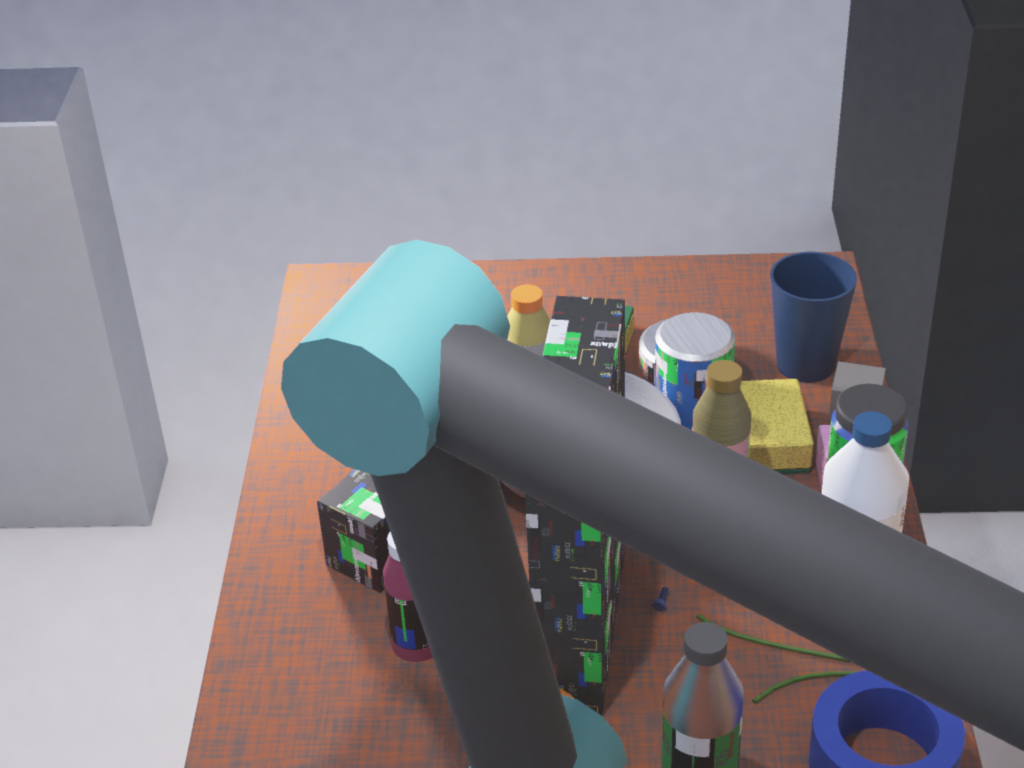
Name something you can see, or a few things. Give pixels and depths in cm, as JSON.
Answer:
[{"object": "sponge", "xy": [779, 425], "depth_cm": 160.1}, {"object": "bottle", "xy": [702, 704], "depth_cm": 120.8}]

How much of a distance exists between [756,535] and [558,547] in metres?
0.397

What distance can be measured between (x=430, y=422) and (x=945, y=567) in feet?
0.930

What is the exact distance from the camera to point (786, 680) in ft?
4.596

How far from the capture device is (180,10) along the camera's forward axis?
13.238 feet

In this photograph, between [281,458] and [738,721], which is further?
[281,458]

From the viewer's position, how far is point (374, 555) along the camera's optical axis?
1474mm

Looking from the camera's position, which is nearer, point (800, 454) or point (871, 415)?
point (871, 415)

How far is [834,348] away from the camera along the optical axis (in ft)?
5.531

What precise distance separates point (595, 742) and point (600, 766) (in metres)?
0.016

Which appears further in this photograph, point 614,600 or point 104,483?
point 104,483

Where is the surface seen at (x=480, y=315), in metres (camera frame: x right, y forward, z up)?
(-0.018, 0.981, 0.039)

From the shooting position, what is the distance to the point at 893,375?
266.1 cm

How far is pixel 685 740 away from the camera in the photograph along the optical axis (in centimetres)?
123.0

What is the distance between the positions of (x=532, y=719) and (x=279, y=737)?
1.133 feet

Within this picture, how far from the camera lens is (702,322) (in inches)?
63.40

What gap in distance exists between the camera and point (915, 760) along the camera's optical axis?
1.337 m

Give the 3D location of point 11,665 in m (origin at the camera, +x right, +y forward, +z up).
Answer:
(-0.710, 2.428, -0.400)
